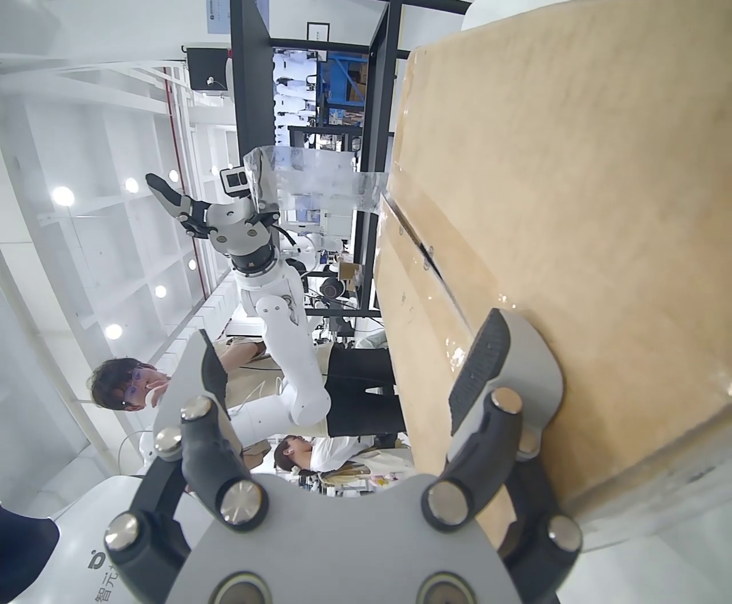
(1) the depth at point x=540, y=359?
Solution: About 7.8 centimeters from the camera.
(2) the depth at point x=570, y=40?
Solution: About 7.2 centimeters from the camera.
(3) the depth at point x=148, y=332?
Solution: About 442.3 centimeters from the camera.
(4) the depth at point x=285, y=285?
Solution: About 44.1 centimeters from the camera.
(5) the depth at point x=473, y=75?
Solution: About 11.8 centimeters from the camera.
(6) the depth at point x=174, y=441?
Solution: About 7.3 centimeters from the camera.
